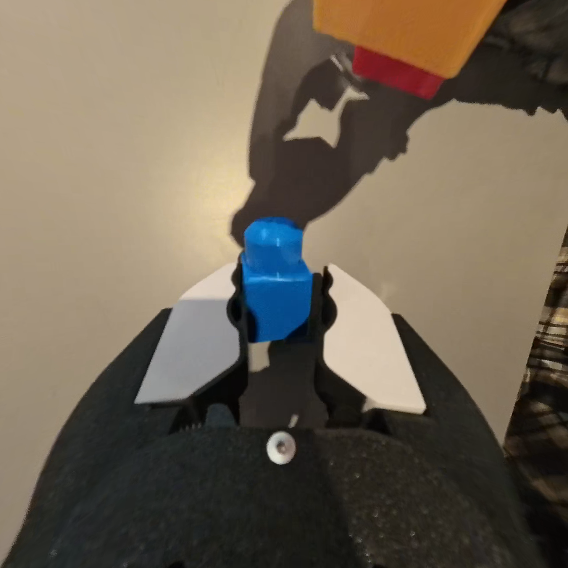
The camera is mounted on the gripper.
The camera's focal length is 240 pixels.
Give the depth of the point at x=527, y=288 relative to the camera. (Unit: m)
About 0.20m
the point at x=307, y=38 vs the point at x=279, y=442, which is further away
The point at x=307, y=38
What is the distance between the camera and the point at x=182, y=47, in m?
About 0.13m
Tell me how far it is between the point at x=307, y=38 and the point at x=38, y=322. (Unit: m)
About 0.23m
distance from camera to the point at x=161, y=144, in m?
About 0.13m
What's the distance from my viewpoint to the point at x=38, y=322, in m?
About 0.12m
Camera-to-point at x=156, y=132 range, in m?
About 0.13m
